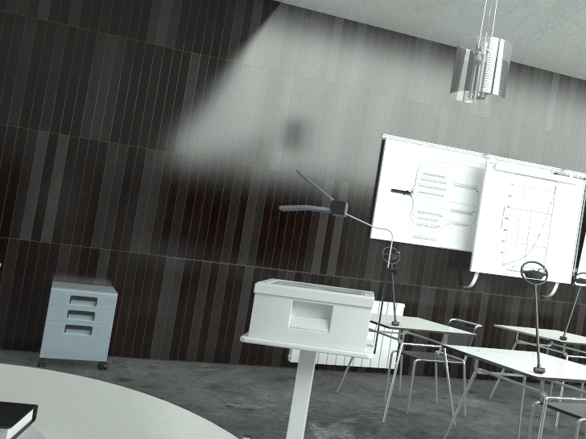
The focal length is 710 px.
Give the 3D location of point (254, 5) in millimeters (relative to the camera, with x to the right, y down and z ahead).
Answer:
(-336, -1905, 6402)

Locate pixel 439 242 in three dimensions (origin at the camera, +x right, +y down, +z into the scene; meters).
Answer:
(1.43, 0.22, 6.87)

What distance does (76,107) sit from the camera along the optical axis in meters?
5.92

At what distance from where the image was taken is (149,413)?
4.85 ft

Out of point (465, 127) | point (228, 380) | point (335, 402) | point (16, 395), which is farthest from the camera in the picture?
point (465, 127)

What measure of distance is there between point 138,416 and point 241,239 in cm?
488

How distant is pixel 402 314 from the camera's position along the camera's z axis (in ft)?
22.4

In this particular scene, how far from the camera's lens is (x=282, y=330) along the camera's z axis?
3300mm

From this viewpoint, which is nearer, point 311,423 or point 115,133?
point 311,423

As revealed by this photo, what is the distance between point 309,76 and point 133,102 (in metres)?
1.59

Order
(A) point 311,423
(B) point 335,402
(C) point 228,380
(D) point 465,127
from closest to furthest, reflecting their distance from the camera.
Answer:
(A) point 311,423 → (B) point 335,402 → (C) point 228,380 → (D) point 465,127

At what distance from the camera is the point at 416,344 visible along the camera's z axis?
16.4 feet

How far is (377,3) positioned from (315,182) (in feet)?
5.58

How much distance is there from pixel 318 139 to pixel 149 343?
2.33 meters

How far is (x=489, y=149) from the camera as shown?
709cm

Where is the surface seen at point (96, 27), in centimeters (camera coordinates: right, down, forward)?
(-161, -157, 599)

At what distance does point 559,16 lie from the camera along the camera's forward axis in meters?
6.42

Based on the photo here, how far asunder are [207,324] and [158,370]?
2.27ft

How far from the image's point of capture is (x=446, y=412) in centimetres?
536

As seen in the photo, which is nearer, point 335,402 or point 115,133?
point 335,402

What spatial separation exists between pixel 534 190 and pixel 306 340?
4.46m

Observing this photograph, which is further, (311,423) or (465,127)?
(465,127)

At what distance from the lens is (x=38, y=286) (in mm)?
5834
